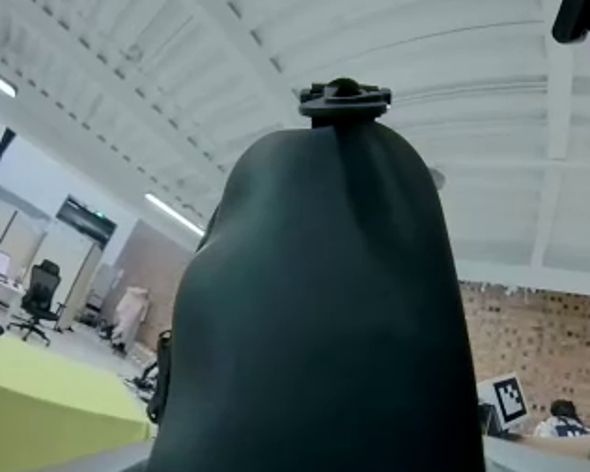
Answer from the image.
The camera is separated from the point at (540,249) by 2.05m.
In this image, the depth of the point at (167,96) is roughly 2.57m.
As far as I can tell, the point at (129,437) is 0.77m from the camera.
The point at (551,157) appears at a camera distance of 1.47m.
Between the point at (146,321) and the point at (208,69), the one lying at greater depth is the point at (146,321).
As far as I can tell, the point at (180,112) is 2.74m from the camera.
